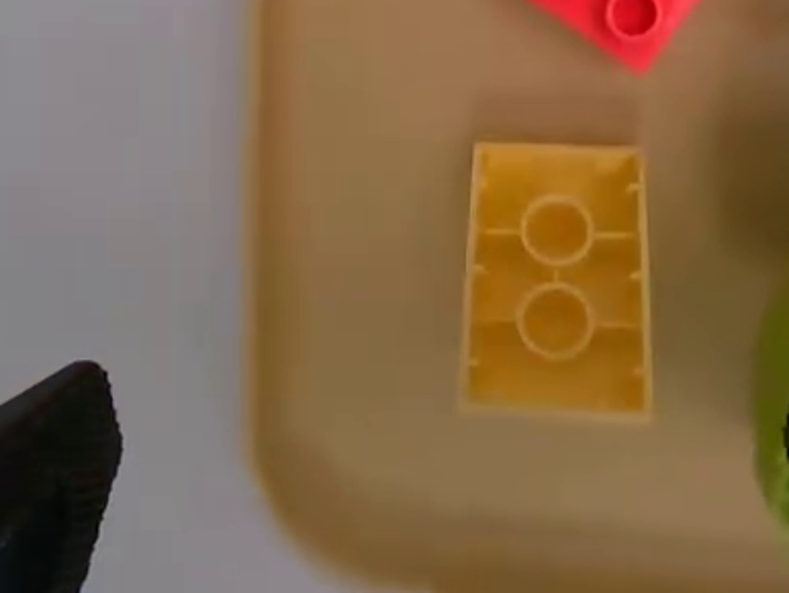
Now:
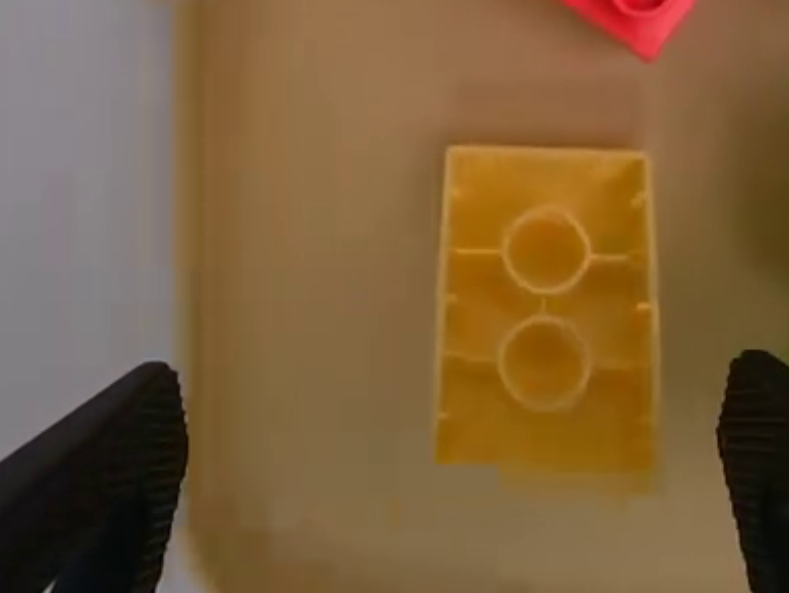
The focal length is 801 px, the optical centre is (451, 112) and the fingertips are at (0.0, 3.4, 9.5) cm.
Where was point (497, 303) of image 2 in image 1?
[517, 273]
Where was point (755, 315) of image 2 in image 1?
[733, 284]
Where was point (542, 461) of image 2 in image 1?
[554, 398]
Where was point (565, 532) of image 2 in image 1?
[572, 472]
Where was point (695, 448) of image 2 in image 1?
[683, 399]
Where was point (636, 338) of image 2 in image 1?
[630, 301]
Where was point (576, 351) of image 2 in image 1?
[581, 312]
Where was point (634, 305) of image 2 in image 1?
[628, 274]
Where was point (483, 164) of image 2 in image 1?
[504, 159]
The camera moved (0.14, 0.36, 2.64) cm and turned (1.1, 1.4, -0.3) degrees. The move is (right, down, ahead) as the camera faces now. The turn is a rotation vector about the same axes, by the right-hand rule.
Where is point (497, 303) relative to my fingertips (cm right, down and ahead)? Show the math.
Match in image 1: (517, 273)
Lens distortion: small, but there's too little parallax to triangulate reliably
Estimated depth ≈ 12.4 cm
Right of the camera = (x - centre x) × depth / focal length = (497 - 451) × 12.4 / 801 = 0.7 cm
Down from the camera = (y - centre y) × depth / focal length = (303 - 112) × 12.4 / 801 = 3.0 cm
Offset = (right, down, depth) - fingertips = (0.7, 3.0, 12.4) - (0.0, 3.4, 9.5) = (0.7, -0.4, 2.9) cm
Would closing now pinch that exact spot? no
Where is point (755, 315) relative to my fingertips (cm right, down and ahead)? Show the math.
Match in image 1: (733, 284)
Lens distortion: small
Corrected for the turn = (733, 284) rotated by (-1.1, -1.4, 0.3) degrees = (711, 300)
Disparity in x = 711 - 755 = -44 px
Pixels from centre = 711 - 451 = 260 px
Depth = (focal length × move right - pixels from centre × move ahead) / disparity = (801 × 0.14 - 260 × 2.64) / (-44) = (112.14 - 686.4) / (-44) = -574.26 / (-44) = 13.1 cm
Right of the camera = (x - centre x) × depth / focal length = (755 - 451) × 13.1 / 801 = 5.0 cm
Down from the camera = (y - centre y) × depth / focal length = (315 - 112) × 13.1 / 801 = 3.3 cm
Offset = (right, down, depth) - fingertips = (5.0, 3.3, 13.1) - (0.0, 3.4, 9.5) = (5.0, -0.1, 3.6) cm
Would closing now pinch that exact spot? no
